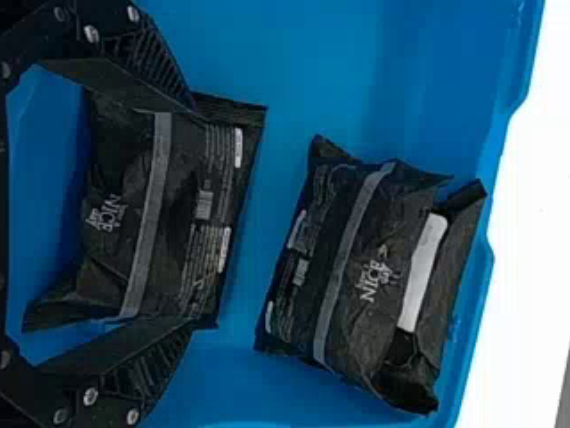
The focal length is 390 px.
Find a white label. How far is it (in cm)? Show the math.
Position in the image: (424, 255)
Edge pixels: (402, 327), (438, 216)
Span in pixels = sqrt((438 - 402)^2 + (327 - 216)^2) = 117 px
Actual span: about 6.3 cm
Distance from the camera = focal length * actual span / span in pixels = 390 * 6.3 / 117 = 21.0 cm
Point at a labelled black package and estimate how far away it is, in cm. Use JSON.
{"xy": [171, 161], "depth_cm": 20.0}
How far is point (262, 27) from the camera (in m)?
0.230
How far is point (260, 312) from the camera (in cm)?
24.6
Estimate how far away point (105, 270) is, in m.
0.193
